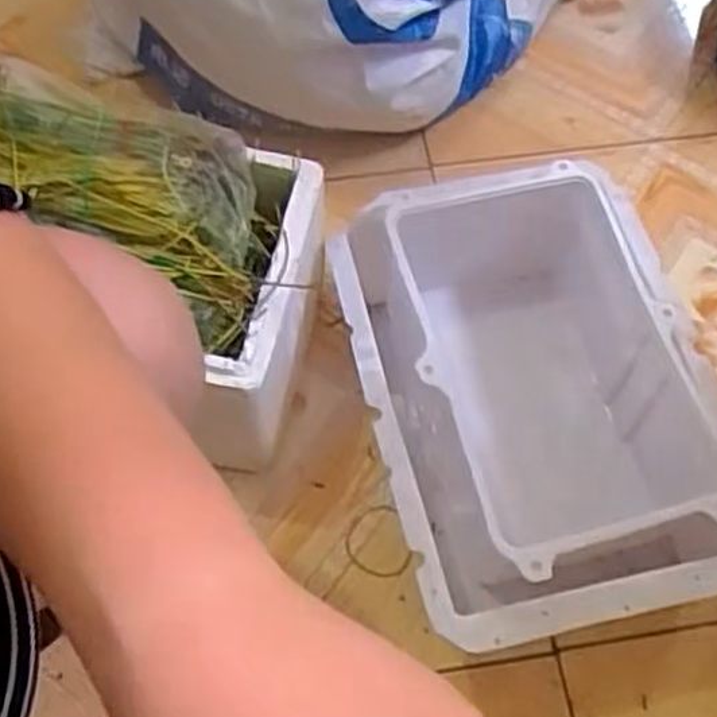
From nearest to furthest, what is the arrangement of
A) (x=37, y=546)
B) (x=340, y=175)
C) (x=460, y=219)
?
(x=37, y=546) < (x=460, y=219) < (x=340, y=175)

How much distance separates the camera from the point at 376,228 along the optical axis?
81.7 cm

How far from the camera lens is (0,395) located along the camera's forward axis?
0.890 feet

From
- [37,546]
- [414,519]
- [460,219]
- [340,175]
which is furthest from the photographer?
[340,175]

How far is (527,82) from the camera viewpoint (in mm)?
1019

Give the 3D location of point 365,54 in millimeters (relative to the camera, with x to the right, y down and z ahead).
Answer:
(7, -267, 803)

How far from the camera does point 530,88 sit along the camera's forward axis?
1.017 meters

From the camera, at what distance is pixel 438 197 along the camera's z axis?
784 millimetres

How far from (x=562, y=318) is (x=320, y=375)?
236 mm

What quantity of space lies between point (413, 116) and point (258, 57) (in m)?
0.168

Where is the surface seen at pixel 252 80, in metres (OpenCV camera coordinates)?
(-0.099, -0.261, 0.858)

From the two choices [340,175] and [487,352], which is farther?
[340,175]

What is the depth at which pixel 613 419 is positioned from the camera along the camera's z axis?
2.704ft

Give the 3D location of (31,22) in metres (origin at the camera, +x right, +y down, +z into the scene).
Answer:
(-0.369, -0.380, 1.033)

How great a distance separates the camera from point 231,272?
669 millimetres

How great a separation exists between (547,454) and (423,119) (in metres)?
0.353

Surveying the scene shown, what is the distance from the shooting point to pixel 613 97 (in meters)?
1.018

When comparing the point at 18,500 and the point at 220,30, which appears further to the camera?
the point at 220,30

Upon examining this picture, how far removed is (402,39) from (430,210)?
0.526ft

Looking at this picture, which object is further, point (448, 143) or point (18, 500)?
point (448, 143)

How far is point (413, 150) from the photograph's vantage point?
3.233 feet

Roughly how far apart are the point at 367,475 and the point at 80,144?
0.362m

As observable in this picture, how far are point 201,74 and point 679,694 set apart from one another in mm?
697
